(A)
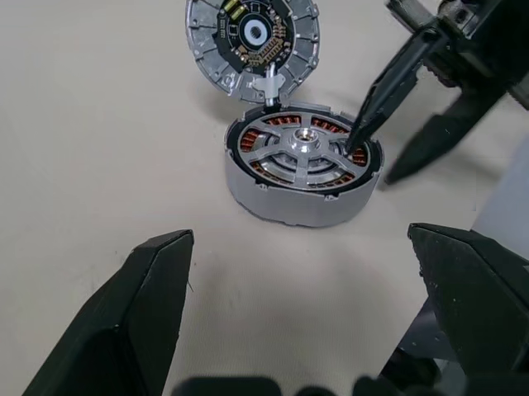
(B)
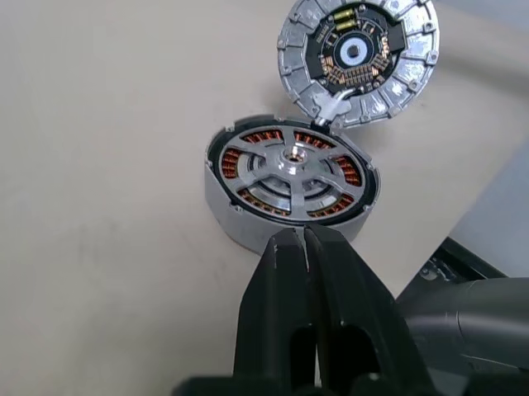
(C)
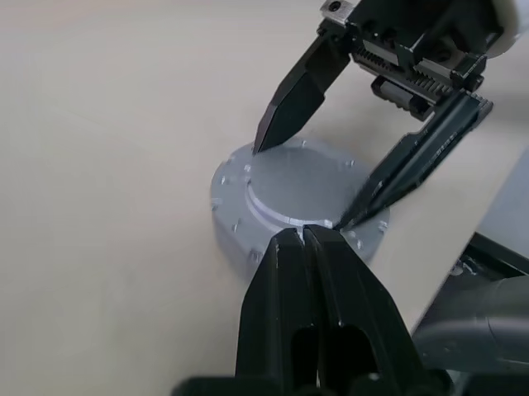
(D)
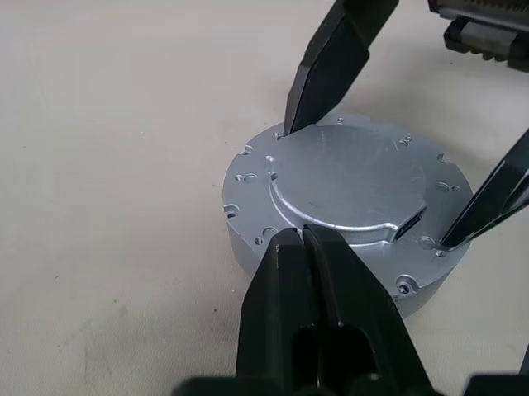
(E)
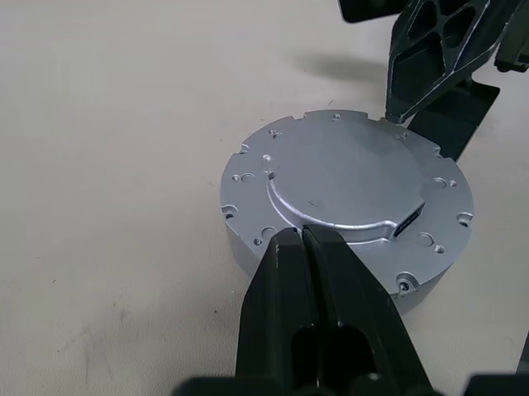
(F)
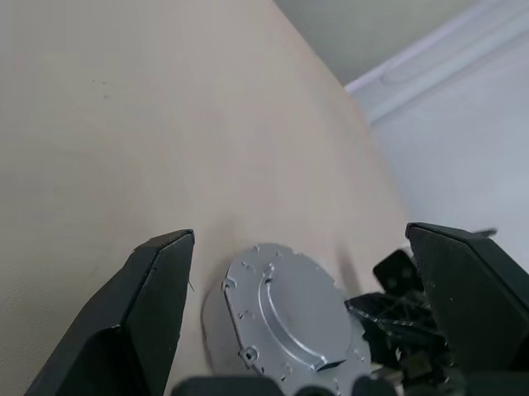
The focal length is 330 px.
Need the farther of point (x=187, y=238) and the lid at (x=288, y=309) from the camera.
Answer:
lid at (x=288, y=309)
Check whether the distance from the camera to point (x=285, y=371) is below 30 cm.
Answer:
Yep
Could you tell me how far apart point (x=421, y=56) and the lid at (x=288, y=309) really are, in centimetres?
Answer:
94.2
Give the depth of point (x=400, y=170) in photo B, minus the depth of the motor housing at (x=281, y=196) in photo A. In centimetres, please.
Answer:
6.6
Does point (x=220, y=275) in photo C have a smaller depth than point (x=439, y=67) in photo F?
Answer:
Yep
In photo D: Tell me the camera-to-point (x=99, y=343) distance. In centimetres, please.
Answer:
12.1
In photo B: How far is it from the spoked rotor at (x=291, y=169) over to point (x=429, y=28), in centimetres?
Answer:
10.4
